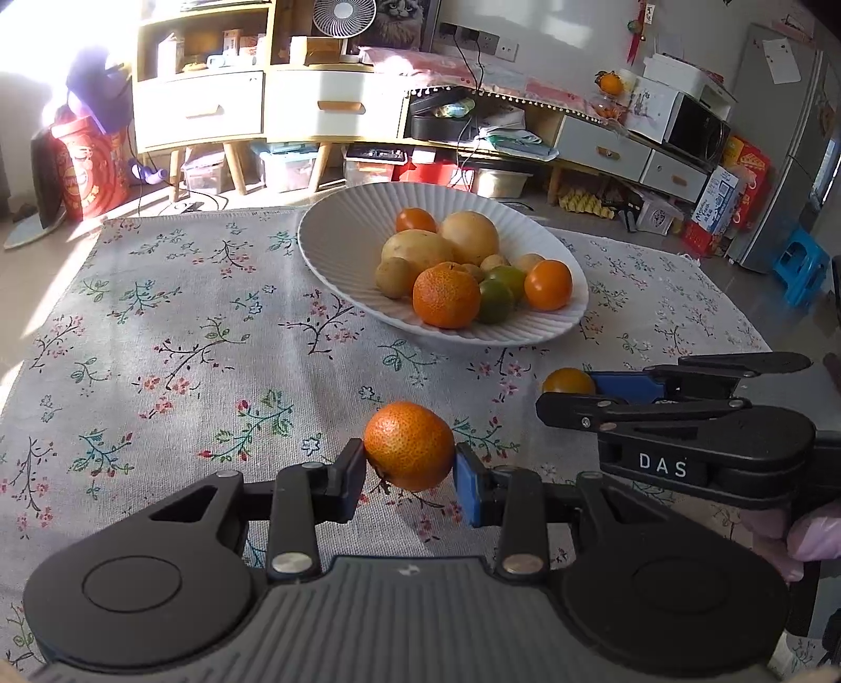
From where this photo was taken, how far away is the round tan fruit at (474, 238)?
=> Approximately 27.7 centimetres.
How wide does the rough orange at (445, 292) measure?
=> Approximately 3.6 centimetres.
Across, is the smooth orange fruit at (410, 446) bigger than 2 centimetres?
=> Yep.
